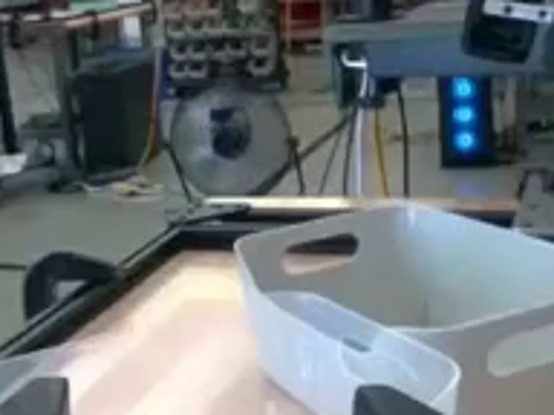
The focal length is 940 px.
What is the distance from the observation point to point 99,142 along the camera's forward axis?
4.230 m

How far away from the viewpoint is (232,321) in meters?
0.568

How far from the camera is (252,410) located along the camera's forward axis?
1.516ft

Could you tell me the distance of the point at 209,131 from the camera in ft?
11.980

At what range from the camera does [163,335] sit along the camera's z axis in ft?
1.810

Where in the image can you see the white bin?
(437,309)

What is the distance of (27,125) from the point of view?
4386 millimetres

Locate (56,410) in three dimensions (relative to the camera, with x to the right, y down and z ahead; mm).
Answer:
(-23, 21, 93)

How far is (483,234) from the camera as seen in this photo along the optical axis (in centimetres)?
57.0

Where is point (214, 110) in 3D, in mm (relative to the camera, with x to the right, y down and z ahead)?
(-254, -370, 3644)

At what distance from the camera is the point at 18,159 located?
426.0 centimetres
